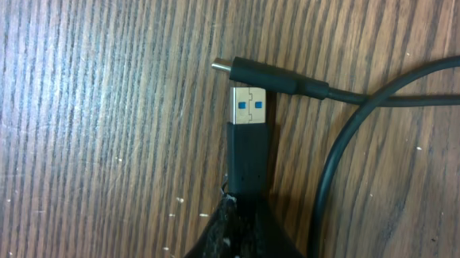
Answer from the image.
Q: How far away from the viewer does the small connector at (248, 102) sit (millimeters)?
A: ~91 mm
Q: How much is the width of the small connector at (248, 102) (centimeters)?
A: ~1.2 cm
